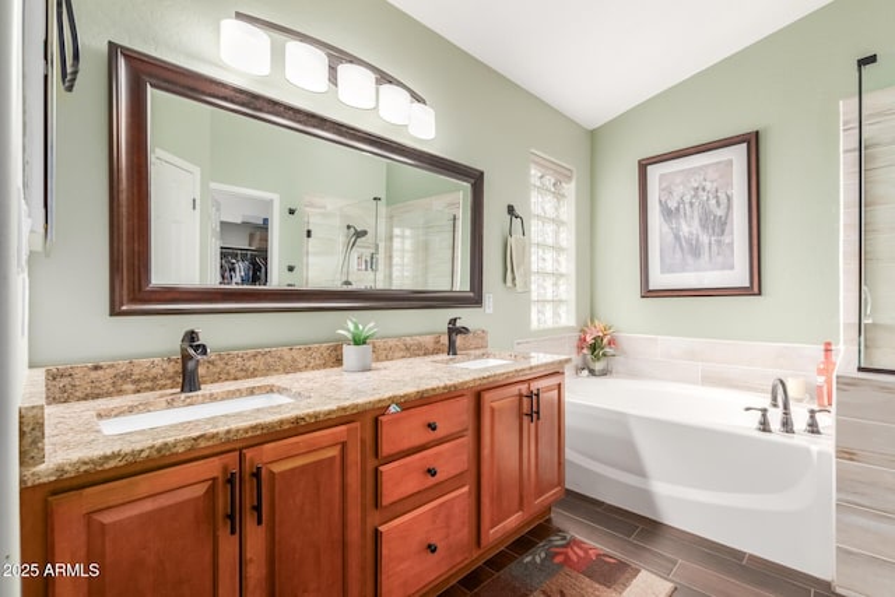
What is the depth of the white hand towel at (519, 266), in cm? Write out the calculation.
Endpoints: (518, 234), (517, 291)
Real size ≈ 38.0 cm
Apparent size = √((518 - 517)² + (291 - 234)²) = 57 px
Focal length ≈ 430 px
Depth = focal length × real size / apparent size = 430 × 38.0 / 57 = 286.7 cm
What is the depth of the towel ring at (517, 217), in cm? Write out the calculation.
Endpoints: (506, 207), (526, 233)
Real size ≈ 22.2 cm
Apparent size = √((526 - 506)² + (233 - 207)²) = 33 px
Depth = focal length × real size / apparent size = 430 × 22.2 / 33 = 289.3 cm
